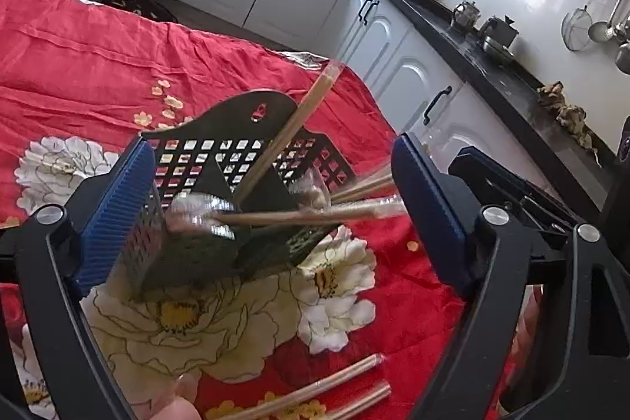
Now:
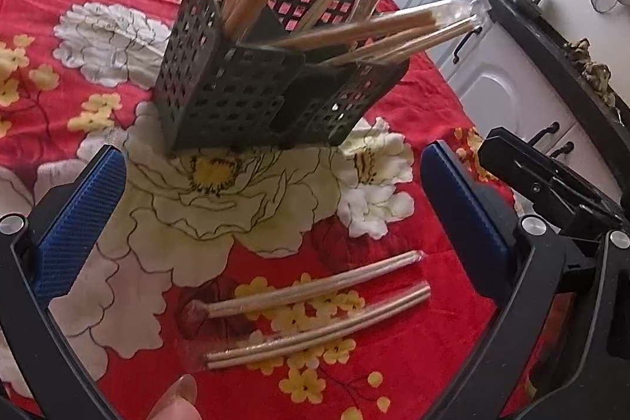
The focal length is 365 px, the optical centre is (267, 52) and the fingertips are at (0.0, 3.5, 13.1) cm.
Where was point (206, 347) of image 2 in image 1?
out of view
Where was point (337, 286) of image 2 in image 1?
[300, 399]
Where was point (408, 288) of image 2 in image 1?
[368, 389]
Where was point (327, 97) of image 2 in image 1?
[281, 241]
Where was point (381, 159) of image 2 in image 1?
[342, 270]
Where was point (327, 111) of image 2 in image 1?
[283, 246]
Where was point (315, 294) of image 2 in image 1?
[279, 408]
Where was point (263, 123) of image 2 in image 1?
[222, 266]
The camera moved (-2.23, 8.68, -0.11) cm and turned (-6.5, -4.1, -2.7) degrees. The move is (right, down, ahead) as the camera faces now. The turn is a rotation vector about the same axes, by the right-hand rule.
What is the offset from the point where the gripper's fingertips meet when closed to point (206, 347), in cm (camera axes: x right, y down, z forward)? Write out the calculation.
In image 1: out of view, so can't triangulate
Depth by eye ~ 14.8 cm
Right of the camera ~ -3.3 cm
Down from the camera ~ 16.1 cm
Offset = (right, down, depth) - fingertips = (-3.3, 16.1, 14.8) - (0.0, 3.5, 13.1) = (-3.3, 12.6, 1.7) cm
Is that point where the fingertips would close? no
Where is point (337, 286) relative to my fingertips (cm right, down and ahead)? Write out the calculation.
In image 1: (300, 399)
Lens distortion: too large to triangulate
Depth by eye ~ 21.1 cm
Right of the camera ~ 4.9 cm
Down from the camera ~ 16.2 cm
Offset = (right, down, depth) - fingertips = (4.9, 16.2, 21.1) - (0.0, 3.5, 13.1) = (4.9, 12.7, 8.0) cm
Is that point where the fingertips would close? no
